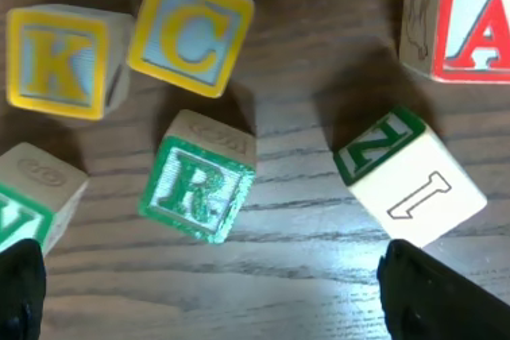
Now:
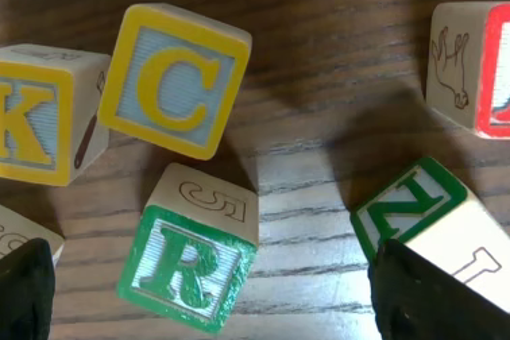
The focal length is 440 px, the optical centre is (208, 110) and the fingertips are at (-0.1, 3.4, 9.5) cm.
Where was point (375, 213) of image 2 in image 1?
[353, 151]
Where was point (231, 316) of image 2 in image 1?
[230, 239]
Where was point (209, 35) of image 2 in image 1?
out of view
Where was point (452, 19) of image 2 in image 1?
out of view
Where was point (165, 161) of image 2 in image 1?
[177, 107]
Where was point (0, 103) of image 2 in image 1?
[46, 49]
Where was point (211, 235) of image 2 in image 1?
[218, 161]
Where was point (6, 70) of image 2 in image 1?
[51, 21]
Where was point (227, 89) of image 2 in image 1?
[234, 39]
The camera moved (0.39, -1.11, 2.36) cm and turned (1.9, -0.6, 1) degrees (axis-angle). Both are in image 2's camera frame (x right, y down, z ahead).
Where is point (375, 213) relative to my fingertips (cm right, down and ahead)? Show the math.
Match in image 1: (353, 151)
Lens distortion: small
With the camera's turn undone = (353, 151) rotated by (-1.9, 0.6, -1) degrees = (359, 163)
Shift in y = 163 − 213 = -50 px
Pixels from centre = 163 − 110 = 53 px
Depth = (focal length × move down − pixels from centre × move ahead) ÷ shift = (440 × (-1.11) − 53 × 2.36) ÷ (-50) = (-488.4 − 125.08) ÷ (-50) = -613.48 ÷ (-50) = 12.3 cm
Right of the camera = (x − centre x) × depth ÷ focal length = (375 − 208) × 12.3 ÷ 440 = 4.7 cm
Down from the camera = (y − centre y) × depth ÷ focal length = (213 − 110) × 12.3 ÷ 440 = 2.9 cm
Offset = (right, down, depth) − fingertips = (4.7, 2.9, 12.3) − (-0.1, 3.4, 9.5) = (4.8, -0.5, 2.8) cm
Between the fingers? no
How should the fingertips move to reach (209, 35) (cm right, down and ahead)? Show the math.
Match in image 1: out of view, so can't triangulate
Estimated depth ≈ 9.7 cm
Right of the camera = (x − centre x) × depth ÷ focal length = (209 − 208) × 9.7 ÷ 440 = 0.0 cm
Down from the camera = (y − centre y) × depth ÷ focal length = (35 − 110) × 9.7 ÷ 440 = -1.7 cm
Offset = (right, down, depth) − fingertips = (0.0, -1.7, 9.7) − (-0.1, 3.4, 9.5) = (0.1, -5.1, 0.2) cm
Between the fingers? no
